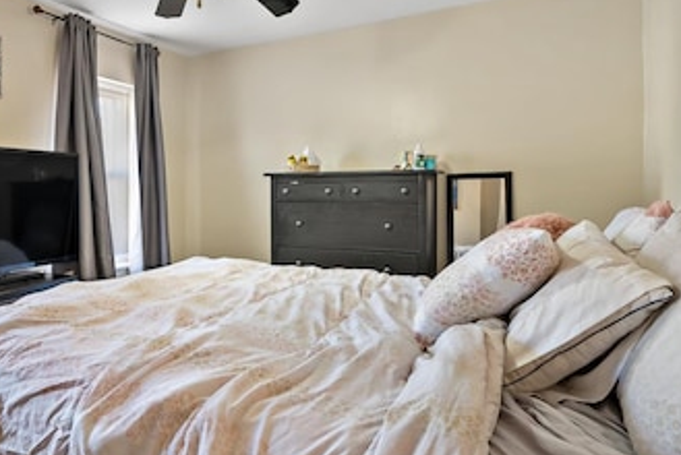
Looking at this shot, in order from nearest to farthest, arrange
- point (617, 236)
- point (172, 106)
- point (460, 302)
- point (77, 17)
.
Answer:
1. point (460, 302)
2. point (617, 236)
3. point (77, 17)
4. point (172, 106)

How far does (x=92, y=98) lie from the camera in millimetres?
2837

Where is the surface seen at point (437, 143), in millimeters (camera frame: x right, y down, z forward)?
(609, -604, 3469)

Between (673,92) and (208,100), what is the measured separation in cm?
315

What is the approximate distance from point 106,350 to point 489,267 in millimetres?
992

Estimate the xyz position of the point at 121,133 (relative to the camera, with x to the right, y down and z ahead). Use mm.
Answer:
(-1770, -755, 3415)

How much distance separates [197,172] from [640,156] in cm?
319

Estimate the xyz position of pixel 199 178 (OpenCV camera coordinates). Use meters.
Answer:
(-1.35, -0.46, 4.16)

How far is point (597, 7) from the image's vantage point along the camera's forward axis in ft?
10.3

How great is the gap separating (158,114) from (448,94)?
7.17 feet

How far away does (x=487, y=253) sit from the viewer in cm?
138

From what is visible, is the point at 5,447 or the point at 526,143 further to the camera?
the point at 526,143

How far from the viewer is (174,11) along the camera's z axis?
2077 millimetres

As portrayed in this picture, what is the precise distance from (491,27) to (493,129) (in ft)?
2.19

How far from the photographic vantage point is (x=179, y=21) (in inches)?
126

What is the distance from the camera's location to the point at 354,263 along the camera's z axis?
322cm

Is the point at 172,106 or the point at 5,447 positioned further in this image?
the point at 172,106

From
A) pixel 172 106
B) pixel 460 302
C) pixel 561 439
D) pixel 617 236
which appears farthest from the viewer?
pixel 172 106

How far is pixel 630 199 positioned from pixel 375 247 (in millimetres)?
1505

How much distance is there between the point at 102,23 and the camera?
9.95ft

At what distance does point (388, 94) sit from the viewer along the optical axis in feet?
11.6

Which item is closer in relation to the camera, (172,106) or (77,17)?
(77,17)

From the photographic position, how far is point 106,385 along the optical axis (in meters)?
0.93
